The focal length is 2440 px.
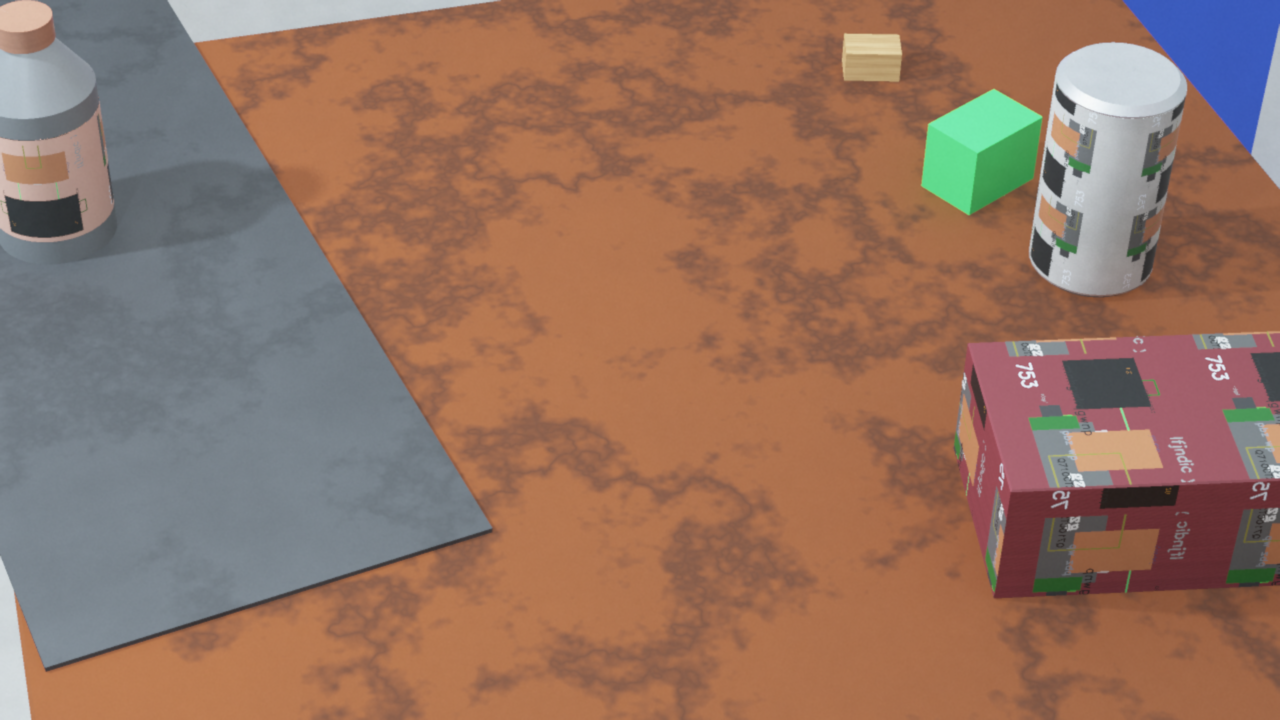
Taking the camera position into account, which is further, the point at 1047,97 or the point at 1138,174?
the point at 1047,97

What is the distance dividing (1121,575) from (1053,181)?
0.789ft

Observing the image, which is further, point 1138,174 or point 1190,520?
point 1138,174

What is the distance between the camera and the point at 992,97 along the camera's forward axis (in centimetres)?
136.1

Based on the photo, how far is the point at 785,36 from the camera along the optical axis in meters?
1.483

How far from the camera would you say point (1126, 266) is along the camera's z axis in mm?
1276

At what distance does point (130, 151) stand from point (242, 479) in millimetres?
287

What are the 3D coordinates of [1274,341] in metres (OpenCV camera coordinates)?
(0.302, -0.009, 1.158)

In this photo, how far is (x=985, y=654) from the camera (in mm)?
1092

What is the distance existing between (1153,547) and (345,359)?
1.357 ft

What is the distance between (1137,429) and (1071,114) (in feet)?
0.647

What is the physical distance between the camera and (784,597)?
111.7cm

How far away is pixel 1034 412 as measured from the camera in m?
1.115

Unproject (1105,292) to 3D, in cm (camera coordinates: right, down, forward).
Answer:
(24.5, -3.6, 128.4)

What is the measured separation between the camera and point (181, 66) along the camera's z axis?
1.441m

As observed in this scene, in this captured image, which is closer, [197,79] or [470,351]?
[470,351]

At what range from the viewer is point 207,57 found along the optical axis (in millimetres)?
1453
